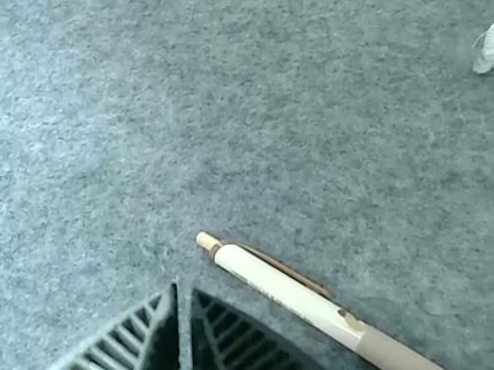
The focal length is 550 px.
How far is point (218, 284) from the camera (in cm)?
20.5
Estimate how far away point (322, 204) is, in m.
0.213
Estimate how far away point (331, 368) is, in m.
0.182
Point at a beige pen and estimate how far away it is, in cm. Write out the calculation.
Pixel: (370, 347)
Opposite edges: (373, 365), (391, 337)
Size in pixels = √((391 - 373)² + (365 - 337)²) = 33 px
Actual size ≈ 1.0 cm
Distance from the camera = focal length · actual size / size in pixels = 550 · 1.0 / 33 = 16.7 cm
